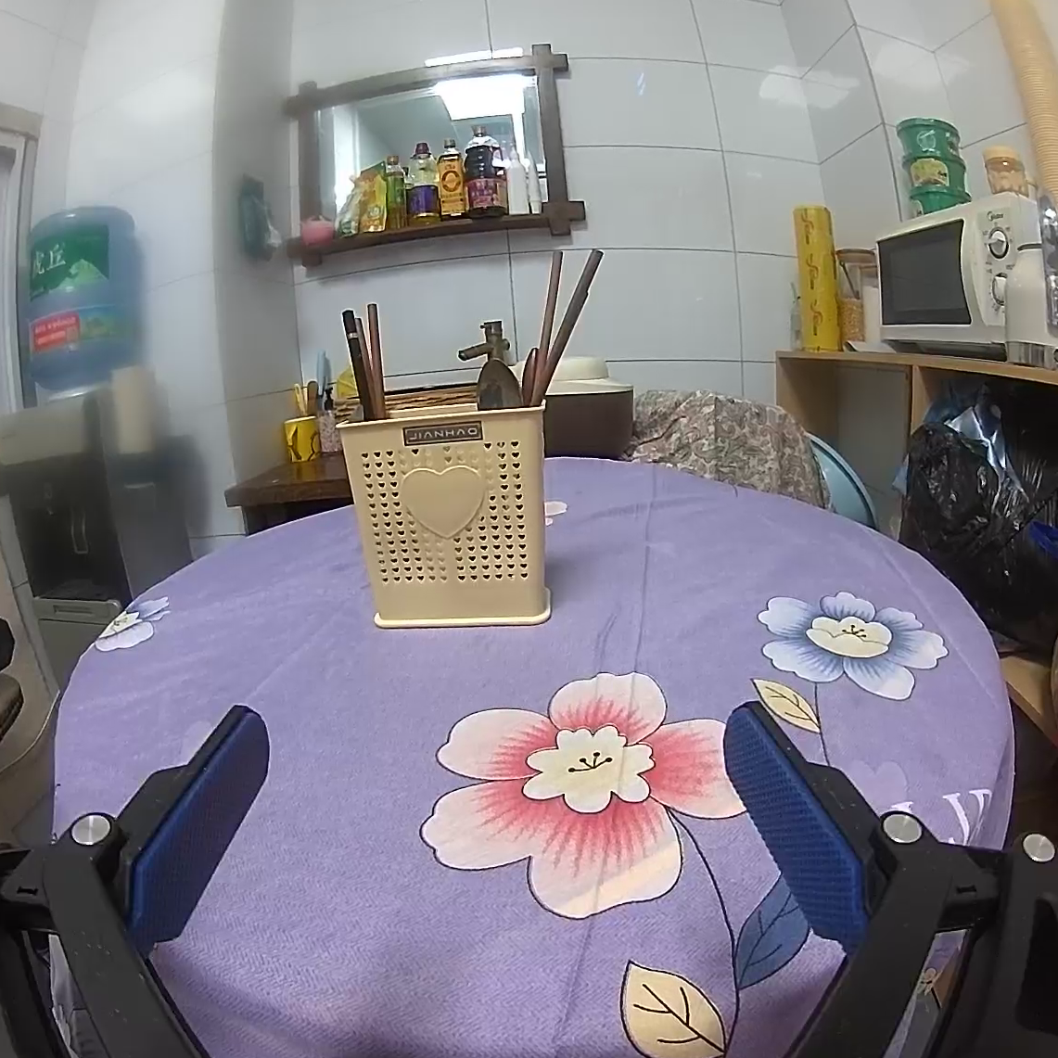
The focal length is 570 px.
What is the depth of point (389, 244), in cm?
133.0
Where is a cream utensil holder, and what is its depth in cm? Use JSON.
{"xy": [445, 486], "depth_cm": 38.0}
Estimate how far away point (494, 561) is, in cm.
39.9
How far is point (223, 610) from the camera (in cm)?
46.8
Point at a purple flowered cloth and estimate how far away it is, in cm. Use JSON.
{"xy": [496, 908], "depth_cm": 18.4}
